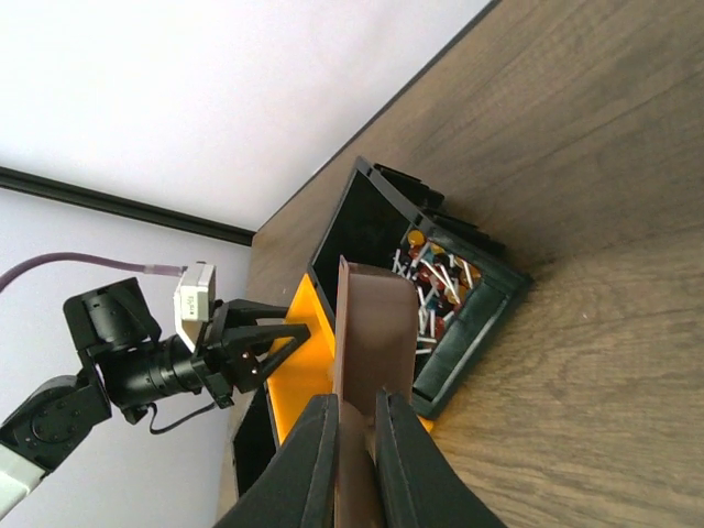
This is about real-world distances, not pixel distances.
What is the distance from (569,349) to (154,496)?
2.517ft

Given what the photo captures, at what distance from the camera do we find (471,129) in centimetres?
37.0

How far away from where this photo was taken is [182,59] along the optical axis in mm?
494

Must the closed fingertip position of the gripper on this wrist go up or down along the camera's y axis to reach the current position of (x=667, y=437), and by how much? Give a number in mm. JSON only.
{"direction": "down", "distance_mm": 46}

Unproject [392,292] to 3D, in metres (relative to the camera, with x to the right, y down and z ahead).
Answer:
(0.011, 0.007, 0.110)

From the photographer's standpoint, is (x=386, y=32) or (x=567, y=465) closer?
(x=567, y=465)

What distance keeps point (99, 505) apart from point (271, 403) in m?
0.504

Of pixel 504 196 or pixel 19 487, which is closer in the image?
pixel 504 196

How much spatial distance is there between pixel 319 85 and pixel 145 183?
1.371 feet

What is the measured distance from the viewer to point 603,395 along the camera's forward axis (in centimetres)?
22.7

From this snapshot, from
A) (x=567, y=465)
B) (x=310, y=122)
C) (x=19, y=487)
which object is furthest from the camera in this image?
(x=310, y=122)

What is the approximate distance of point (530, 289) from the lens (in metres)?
0.281

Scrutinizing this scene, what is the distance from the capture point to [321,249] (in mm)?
398

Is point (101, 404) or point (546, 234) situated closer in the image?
point (546, 234)

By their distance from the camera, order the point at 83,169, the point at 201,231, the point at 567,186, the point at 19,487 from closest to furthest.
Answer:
the point at 567,186 → the point at 19,487 → the point at 83,169 → the point at 201,231

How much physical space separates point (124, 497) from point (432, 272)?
69.9 centimetres

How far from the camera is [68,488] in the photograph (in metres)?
0.686

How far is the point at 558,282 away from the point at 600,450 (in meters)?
0.096

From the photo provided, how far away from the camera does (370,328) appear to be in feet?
0.354

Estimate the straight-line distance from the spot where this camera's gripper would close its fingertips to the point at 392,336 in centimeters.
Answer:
2.3

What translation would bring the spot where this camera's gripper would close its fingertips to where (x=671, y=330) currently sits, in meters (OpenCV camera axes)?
(0.155, -0.002, 0.111)

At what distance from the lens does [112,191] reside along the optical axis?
0.807 metres

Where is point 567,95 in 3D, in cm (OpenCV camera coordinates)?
(14.8, -11.5, 29.0)

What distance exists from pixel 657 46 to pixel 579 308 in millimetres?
156

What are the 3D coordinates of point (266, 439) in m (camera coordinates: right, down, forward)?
(-0.095, 0.201, 0.490)

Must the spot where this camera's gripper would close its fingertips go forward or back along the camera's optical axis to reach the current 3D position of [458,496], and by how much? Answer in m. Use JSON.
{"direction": "back", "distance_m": 0.040}

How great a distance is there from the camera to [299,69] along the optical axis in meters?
0.503
